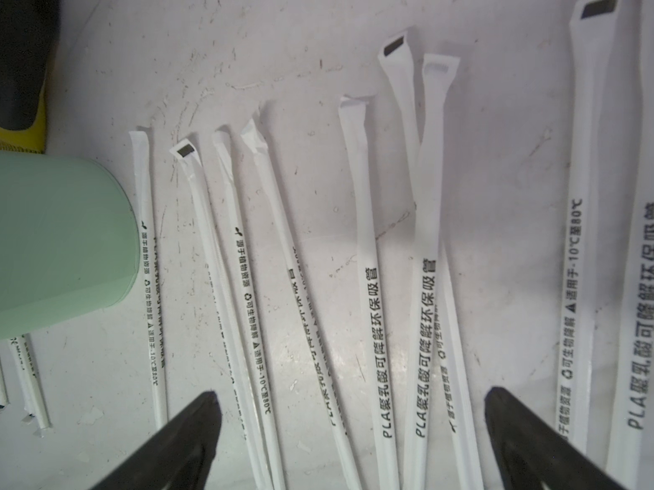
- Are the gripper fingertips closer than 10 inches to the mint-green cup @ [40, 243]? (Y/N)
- Y
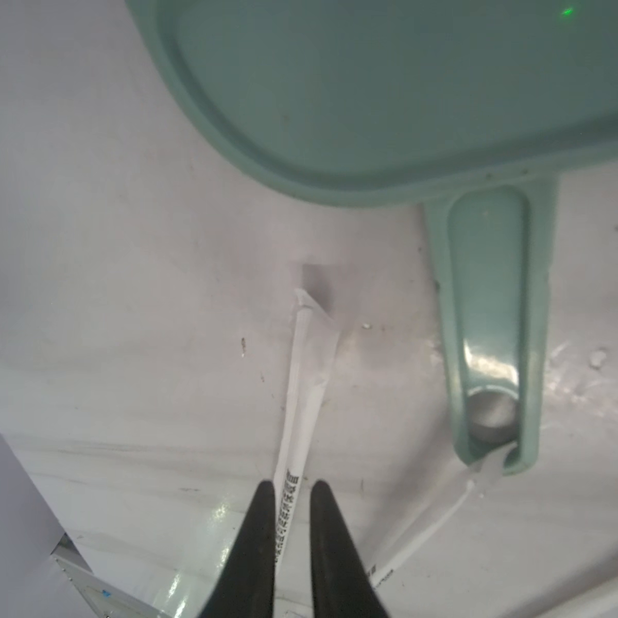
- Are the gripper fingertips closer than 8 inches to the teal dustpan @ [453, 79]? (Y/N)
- Y
